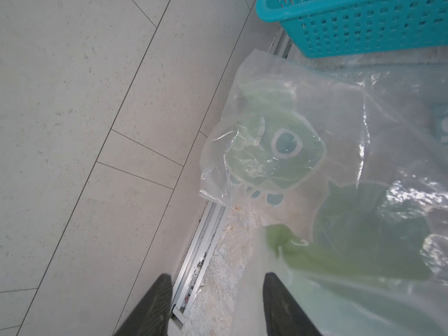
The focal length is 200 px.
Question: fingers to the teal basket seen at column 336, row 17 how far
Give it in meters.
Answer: 0.256 m

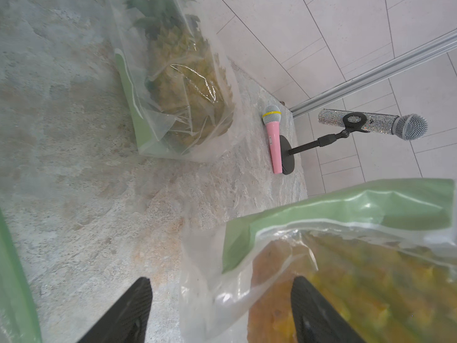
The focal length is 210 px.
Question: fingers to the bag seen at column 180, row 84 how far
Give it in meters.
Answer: 0.199 m

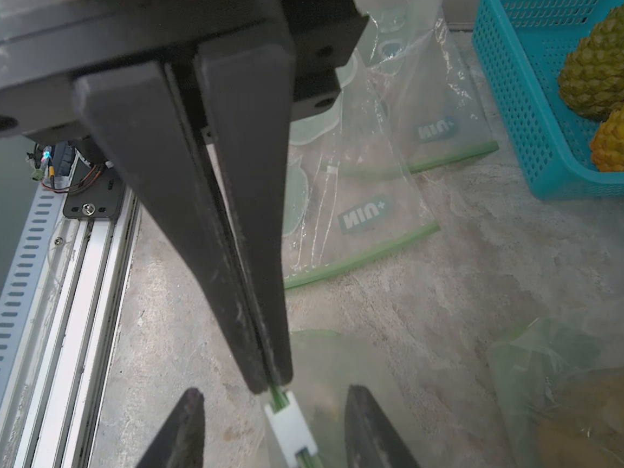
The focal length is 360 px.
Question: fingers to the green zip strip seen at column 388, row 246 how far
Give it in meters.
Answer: 0.373 m

